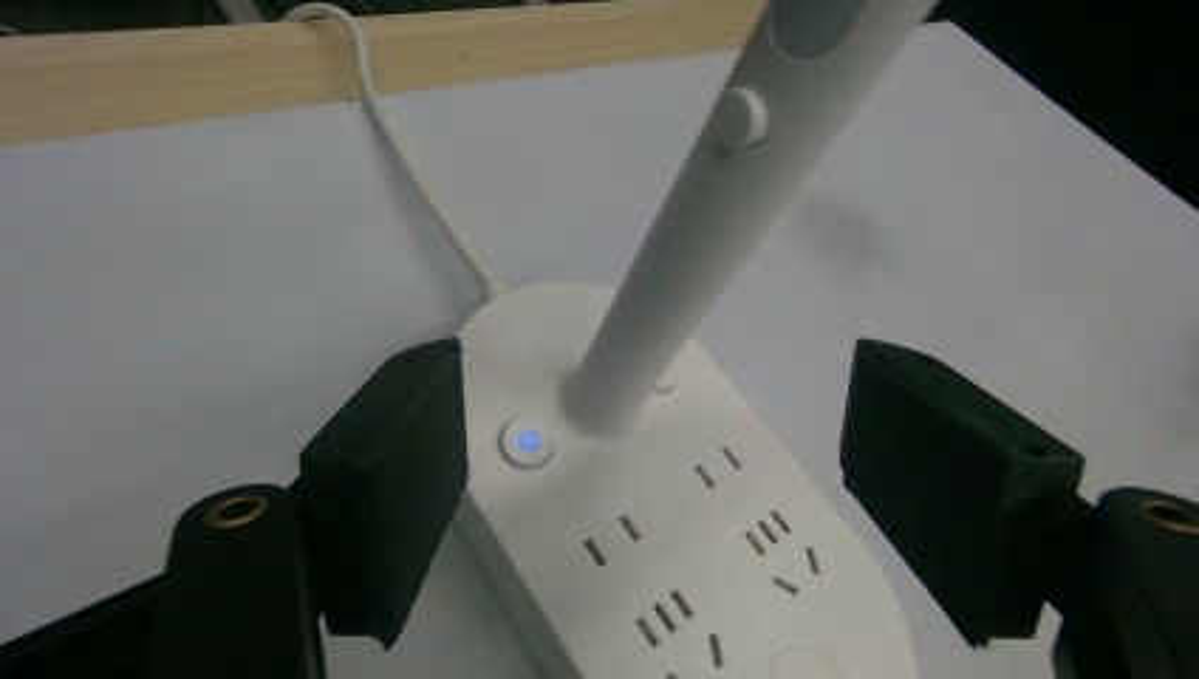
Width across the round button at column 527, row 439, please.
1.4 centimeters

